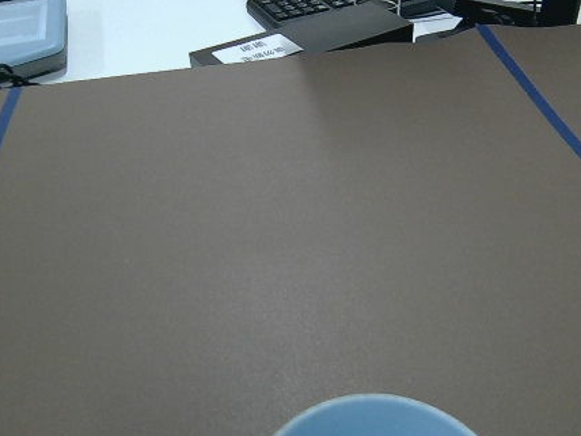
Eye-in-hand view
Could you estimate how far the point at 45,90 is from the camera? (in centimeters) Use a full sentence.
From the viewpoint of this photo, the point at 45,90 is 51.7 centimeters away.

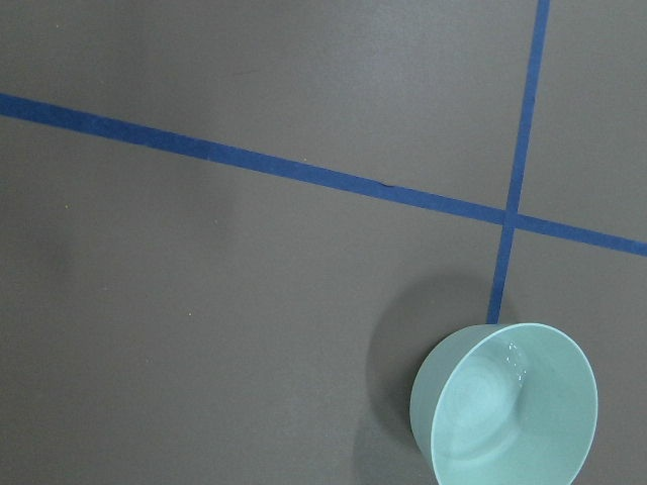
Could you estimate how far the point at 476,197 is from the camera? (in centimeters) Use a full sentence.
From the viewpoint of this photo, the point at 476,197 is 30.3 centimeters away.

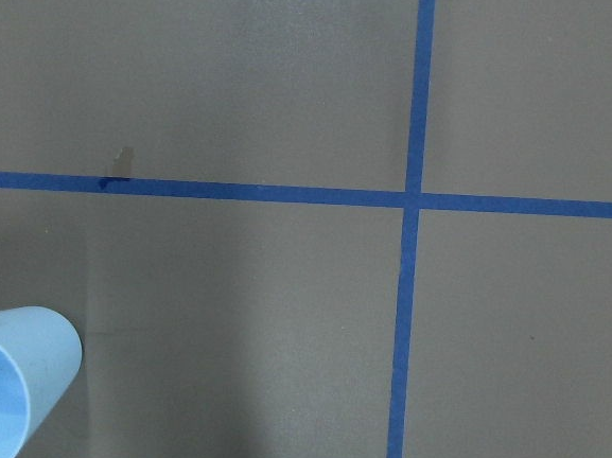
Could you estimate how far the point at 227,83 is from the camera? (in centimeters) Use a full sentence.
From the viewpoint of this photo, the point at 227,83 is 29.5 centimeters away.

